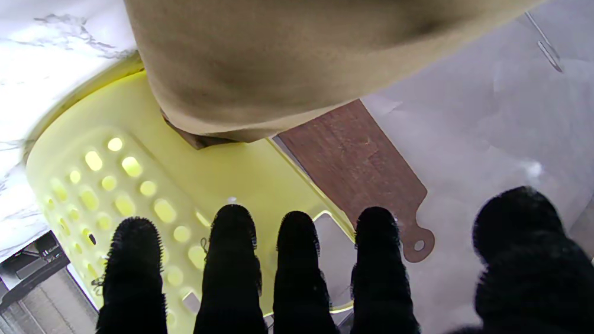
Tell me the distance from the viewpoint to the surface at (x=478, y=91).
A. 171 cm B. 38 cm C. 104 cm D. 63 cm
D
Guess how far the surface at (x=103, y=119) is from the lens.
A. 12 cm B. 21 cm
B
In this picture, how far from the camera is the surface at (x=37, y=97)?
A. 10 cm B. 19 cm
B
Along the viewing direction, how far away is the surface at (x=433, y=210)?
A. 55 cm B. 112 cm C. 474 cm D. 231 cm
A
